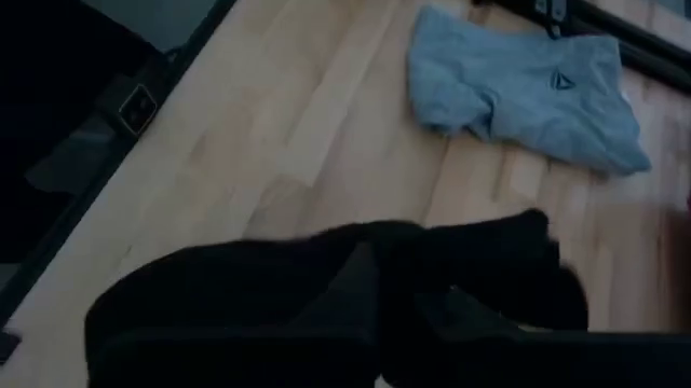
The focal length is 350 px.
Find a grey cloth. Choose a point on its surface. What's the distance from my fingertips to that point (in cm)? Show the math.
Where the fingertips would meet: at (380, 255), depth ≈ 10.9 cm
Grey cloth: at (516, 86), depth ≈ 45.1 cm
Forward = object depth − fingertip depth = 45.1 − 10.9 = 34.2 cm
Right of the fingertips ≈ 20.9 cm
Down from the fingertips ≈ -16.0 cm
Total distance = √(forward² + right² + down²) = √(34.2² + 20.9² + (-16.0)²) = 43.2 cm
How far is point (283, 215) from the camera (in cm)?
38.3
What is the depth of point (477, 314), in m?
0.063
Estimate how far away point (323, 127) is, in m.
0.425
